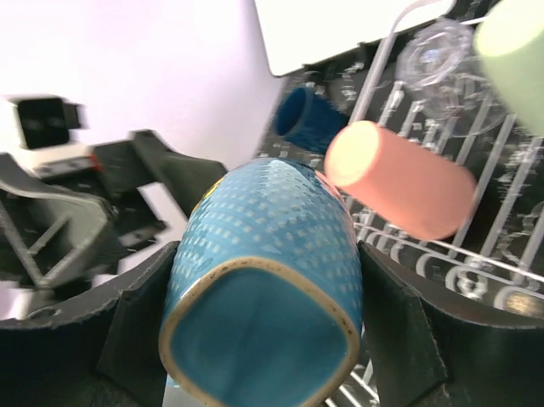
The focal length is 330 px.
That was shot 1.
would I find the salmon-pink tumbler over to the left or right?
Right
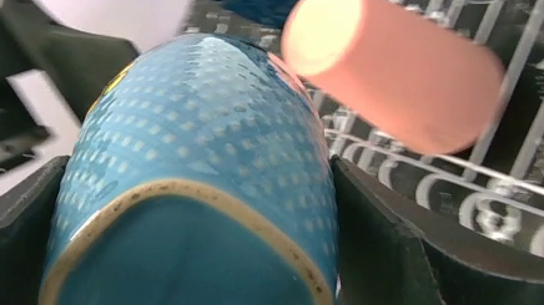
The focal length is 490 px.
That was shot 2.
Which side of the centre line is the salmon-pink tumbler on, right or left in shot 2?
Right
